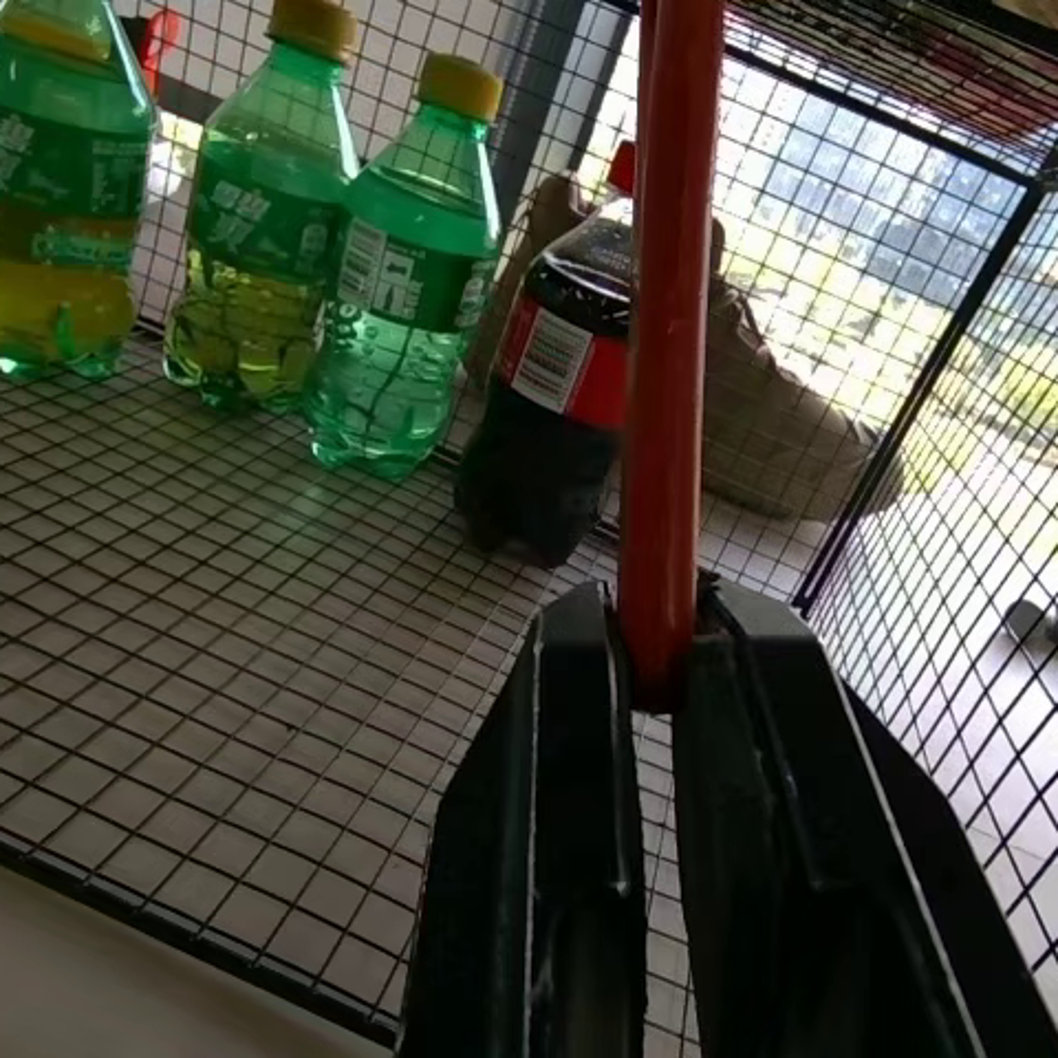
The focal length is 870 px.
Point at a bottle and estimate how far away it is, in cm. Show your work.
Location: (276, 164)
Edges: (194, 190), (337, 216)
Span in the image = √((337 - 194)² + (216 - 190)²) = 145 px
True span ≈ 5.2 cm
Depth = focal length × true span / span in the image = 870 × 5.2 / 145 = 31.2 cm
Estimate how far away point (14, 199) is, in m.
0.290
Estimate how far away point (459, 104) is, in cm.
30.4
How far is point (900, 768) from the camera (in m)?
0.067
